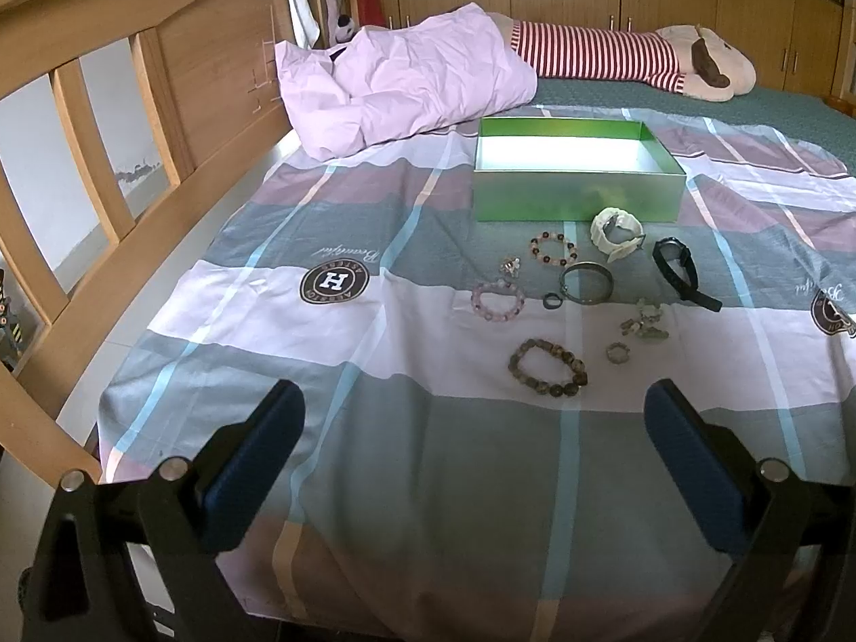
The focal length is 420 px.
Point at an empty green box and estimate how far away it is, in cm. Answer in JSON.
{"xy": [578, 176], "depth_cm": 48.2}
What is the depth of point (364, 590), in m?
0.202
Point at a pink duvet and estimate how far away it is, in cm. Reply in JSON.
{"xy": [405, 78], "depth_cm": 74.7}
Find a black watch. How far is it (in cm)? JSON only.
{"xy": [676, 268], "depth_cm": 44.2}
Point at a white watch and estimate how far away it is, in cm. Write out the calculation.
Pixel: (617, 230)
Endpoints: (600, 211), (632, 253)
Size in pixels = sqrt((632 - 600)**2 + (253 - 211)**2) = 53 px
Real size ~ 6.2 cm
Distance from the camera = focal length * real size / size in pixels = 420 * 6.2 / 53 = 49.1 cm
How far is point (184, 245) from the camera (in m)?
0.487
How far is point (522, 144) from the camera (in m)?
0.663
